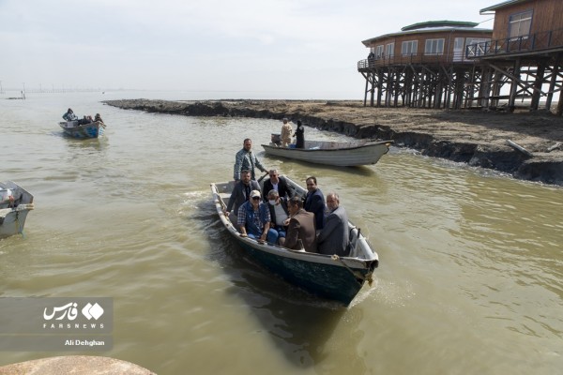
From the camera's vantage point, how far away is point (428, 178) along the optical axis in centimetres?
1470

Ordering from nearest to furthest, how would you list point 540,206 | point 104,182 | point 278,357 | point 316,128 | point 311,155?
point 278,357 → point 540,206 → point 104,182 → point 311,155 → point 316,128

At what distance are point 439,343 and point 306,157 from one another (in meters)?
13.1

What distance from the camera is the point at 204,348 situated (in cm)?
515

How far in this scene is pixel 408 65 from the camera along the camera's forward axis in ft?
116

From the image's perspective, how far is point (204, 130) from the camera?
3369 cm

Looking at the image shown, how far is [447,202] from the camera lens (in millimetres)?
11734

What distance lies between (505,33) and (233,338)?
89.3ft

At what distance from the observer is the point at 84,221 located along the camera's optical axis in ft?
32.2

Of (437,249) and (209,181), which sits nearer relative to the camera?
(437,249)

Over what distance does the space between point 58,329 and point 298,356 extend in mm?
3581

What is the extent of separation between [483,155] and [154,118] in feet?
130

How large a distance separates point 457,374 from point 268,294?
3.10 meters

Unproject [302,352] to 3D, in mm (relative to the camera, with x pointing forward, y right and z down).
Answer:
(5105, 297, 2329)

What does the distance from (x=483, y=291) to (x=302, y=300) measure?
3.34 metres

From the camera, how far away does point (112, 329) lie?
18.0ft

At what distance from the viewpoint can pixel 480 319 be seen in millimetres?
5809

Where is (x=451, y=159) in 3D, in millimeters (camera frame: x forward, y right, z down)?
(17641, 8276, -1345)

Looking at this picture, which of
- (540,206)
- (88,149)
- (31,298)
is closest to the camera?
(31,298)

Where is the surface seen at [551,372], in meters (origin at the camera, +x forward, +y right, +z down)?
(4.74, 3.52, 2.42)

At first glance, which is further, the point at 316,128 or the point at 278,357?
the point at 316,128

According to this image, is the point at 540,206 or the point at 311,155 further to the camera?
the point at 311,155

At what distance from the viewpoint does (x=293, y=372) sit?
4.79m
